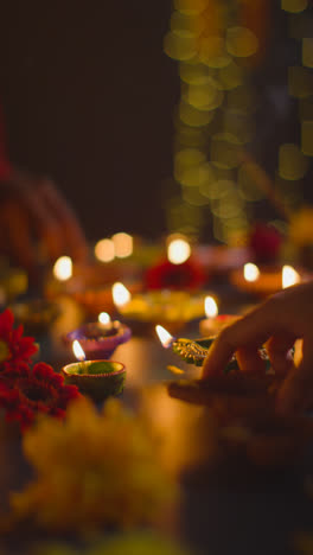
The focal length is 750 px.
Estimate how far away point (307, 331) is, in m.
0.545
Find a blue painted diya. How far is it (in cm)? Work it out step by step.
Location: (100, 338)
Edges: (66, 342), (131, 335)
Size in pixels = √((131 − 66)² + (342 − 335)²) = 65 px
True size ≈ 5.8 cm
Depth = focal length × true size ÷ size in pixels = 750 × 5.8 ÷ 65 = 66.9 cm
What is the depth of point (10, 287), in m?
0.928
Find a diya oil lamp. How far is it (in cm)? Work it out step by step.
Location: (158, 306)
Edges: (114, 301), (202, 310)
Size in pixels = √((202 − 114)² + (310 − 301)²) = 88 px
True size ≈ 9.5 cm
Depth = focal length × true size ÷ size in pixels = 750 × 9.5 ÷ 88 = 81.0 cm
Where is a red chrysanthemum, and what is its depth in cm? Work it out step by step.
Location: (176, 275)
Edges: (146, 276), (204, 274)
Size in pixels = √((204 − 146)² + (276 − 274)²) = 58 px
True size ≈ 7.0 cm
Depth = focal length × true size ÷ size in pixels = 750 × 7.0 ÷ 58 = 90.5 cm
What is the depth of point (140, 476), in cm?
45.7
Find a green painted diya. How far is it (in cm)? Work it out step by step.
Location: (96, 377)
Edges: (63, 374), (123, 381)
Size in pixels = √((123 − 63)² + (381 − 374)²) = 60 px
True size ≈ 4.8 cm
Depth = focal length × true size ÷ size in pixels = 750 × 4.8 ÷ 60 = 60.0 cm
